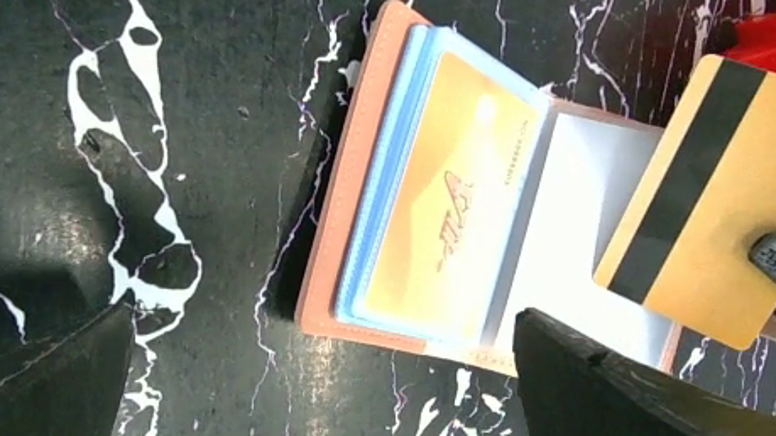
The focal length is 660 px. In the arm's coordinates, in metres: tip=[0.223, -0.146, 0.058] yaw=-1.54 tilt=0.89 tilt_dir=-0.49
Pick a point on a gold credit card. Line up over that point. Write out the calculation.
Gold credit card: pixel (437, 264)
Where the gripper would land: (227, 283)
Gap right in the picture ≈ 0.069 m
Gap up in the picture ≈ 0.002 m
Picture right, in the arm's axes = (cos(yaw), sin(yaw)) = (cos(-1.54), sin(-1.54)) = (0.031, -1.000)
Picture up, in the arm's axes = (-sin(yaw), cos(yaw)) = (1.000, 0.031)
Move = gap right × picture right + gap up × picture up = 0.069 × (0.031, -1.000) + 0.002 × (1.000, 0.031) = (0.004, -0.069) m
New position = tip + move = (0.223, -0.146) + (0.004, -0.069) = (0.227, -0.215) m
Length of the move = √(0.004² + (-0.069)²) = 0.069 m
Lined up to begin with (within 0.02 m)? 0.069 ≥ 0.02, so no
